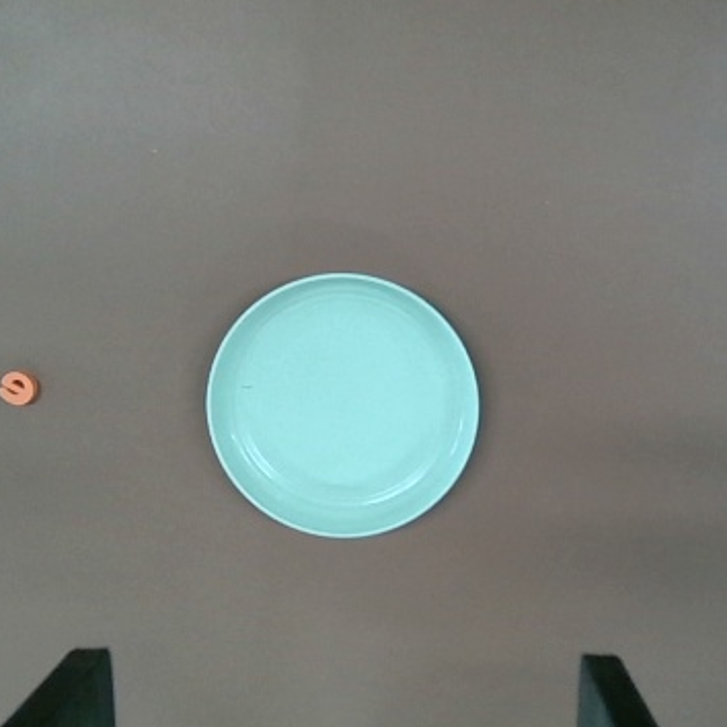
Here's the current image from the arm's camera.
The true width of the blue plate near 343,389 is 0.198 m.
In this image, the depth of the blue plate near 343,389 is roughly 0.599 m.
